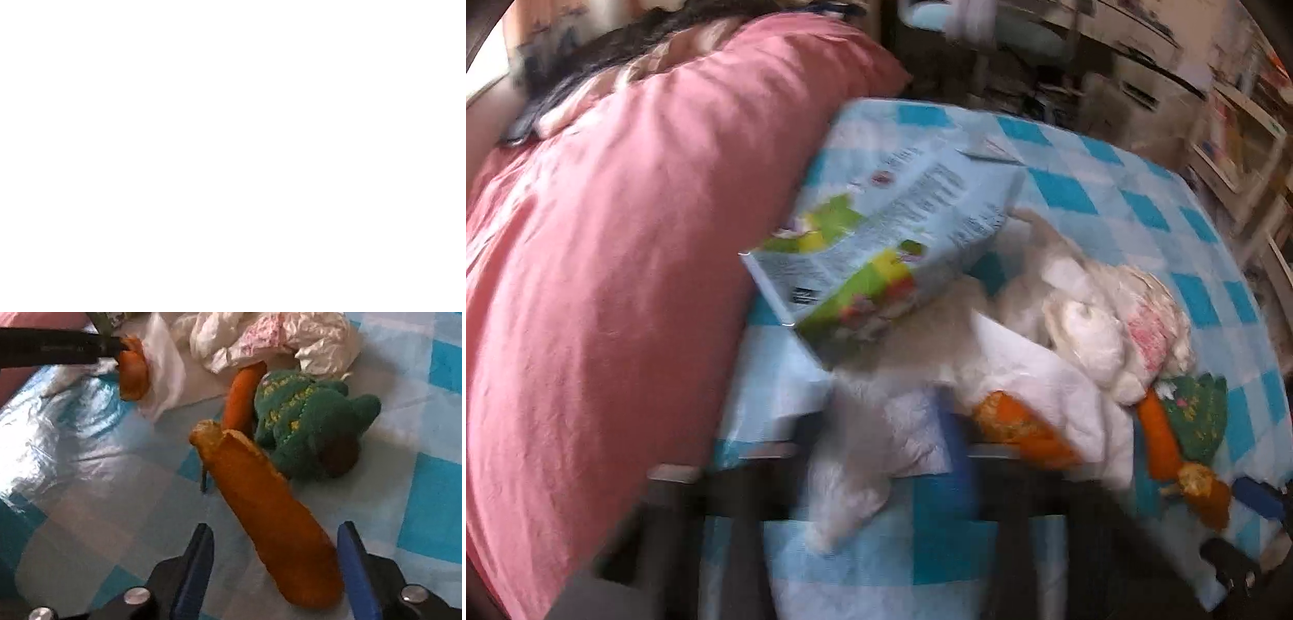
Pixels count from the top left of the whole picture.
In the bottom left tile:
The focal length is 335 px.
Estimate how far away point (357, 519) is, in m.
0.144
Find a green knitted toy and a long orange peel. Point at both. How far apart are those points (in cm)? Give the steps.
Green knitted toy: at (303, 416), depth ~ 15.1 cm
Long orange peel: at (264, 515), depth ~ 12.7 cm
Gap in the image plane ~ 4.3 cm
Depth gap = 15.1 - 12.7 = 2.4 cm
Straight-line distance = sqrt(gap in the image plane**2 + depth gap**2) = sqrt(4.3**2 + 2.4**2) = 4.9 cm
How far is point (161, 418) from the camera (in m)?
0.191
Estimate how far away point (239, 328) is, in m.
0.204
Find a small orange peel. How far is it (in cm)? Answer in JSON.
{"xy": [133, 367], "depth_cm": 19.1}
